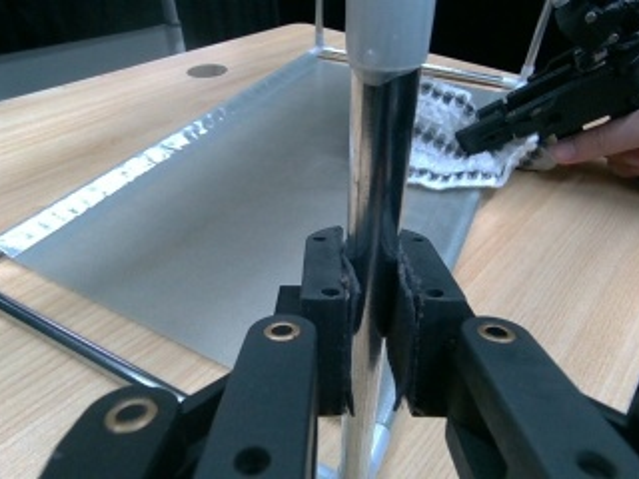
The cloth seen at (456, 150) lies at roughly 0.352 m from the camera.
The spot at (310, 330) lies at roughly 0.073 m from the camera.
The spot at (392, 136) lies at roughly 0.077 m from the camera.
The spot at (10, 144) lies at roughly 0.395 m from the camera.
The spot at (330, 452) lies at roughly 0.181 m from the camera.
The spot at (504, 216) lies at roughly 0.311 m from the camera.
